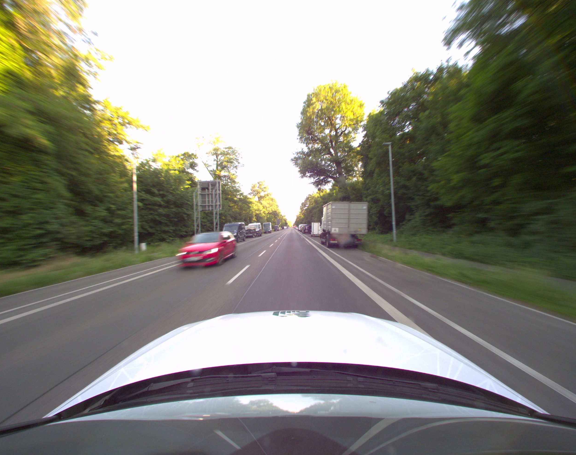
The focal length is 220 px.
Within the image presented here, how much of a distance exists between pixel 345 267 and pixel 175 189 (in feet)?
72.9

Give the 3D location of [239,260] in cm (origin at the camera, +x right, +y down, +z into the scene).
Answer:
(-236, 158, 1085)

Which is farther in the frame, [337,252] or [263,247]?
[263,247]

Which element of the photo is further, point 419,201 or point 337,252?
point 419,201

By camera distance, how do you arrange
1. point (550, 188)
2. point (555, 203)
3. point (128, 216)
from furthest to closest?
point (128, 216) > point (550, 188) > point (555, 203)

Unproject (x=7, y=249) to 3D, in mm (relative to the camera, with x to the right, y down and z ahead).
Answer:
(-13491, 1065, 10793)

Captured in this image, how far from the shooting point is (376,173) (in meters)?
23.4

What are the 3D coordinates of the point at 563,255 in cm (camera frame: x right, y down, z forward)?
(945, 95, 771)

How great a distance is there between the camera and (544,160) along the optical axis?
33.6ft

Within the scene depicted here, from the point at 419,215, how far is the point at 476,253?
27.8 ft

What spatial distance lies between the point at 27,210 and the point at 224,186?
1691 inches

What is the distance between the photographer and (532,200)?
29.3 feet

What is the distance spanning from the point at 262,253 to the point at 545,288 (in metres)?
11.1

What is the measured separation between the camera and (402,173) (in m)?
19.5

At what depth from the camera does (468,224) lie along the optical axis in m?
13.6

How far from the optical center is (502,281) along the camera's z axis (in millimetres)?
5394

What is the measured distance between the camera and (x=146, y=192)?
23.8 m

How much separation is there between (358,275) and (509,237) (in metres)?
7.51

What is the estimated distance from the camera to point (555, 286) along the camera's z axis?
4825 mm

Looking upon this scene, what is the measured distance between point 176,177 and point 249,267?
61.4 ft

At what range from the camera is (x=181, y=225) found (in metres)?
26.5

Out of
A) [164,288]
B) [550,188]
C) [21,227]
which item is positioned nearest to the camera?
[164,288]

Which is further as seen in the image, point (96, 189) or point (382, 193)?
point (382, 193)
